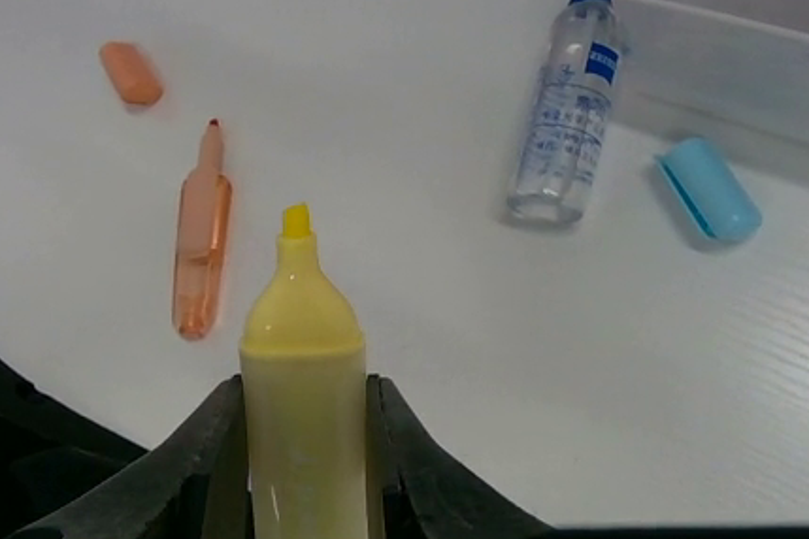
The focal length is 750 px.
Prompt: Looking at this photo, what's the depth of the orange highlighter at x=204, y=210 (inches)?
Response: 14.8 inches

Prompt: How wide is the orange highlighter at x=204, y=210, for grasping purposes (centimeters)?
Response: 2.6 centimeters

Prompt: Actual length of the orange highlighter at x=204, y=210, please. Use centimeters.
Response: 11.8 centimeters

